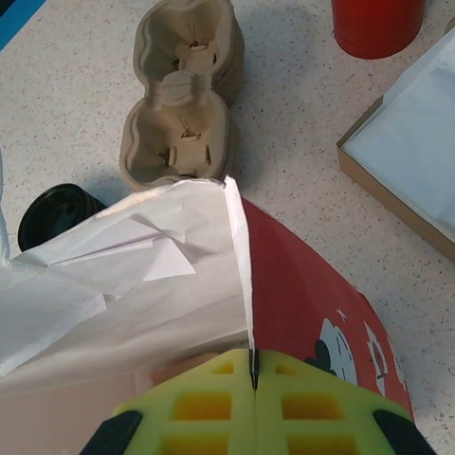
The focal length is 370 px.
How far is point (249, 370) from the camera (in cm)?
7.8
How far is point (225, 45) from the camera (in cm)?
35.1
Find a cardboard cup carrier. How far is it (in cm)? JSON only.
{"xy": [178, 104], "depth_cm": 35.2}
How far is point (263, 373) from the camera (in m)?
0.077
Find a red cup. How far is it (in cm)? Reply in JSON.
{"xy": [377, 19], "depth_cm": 34.2}
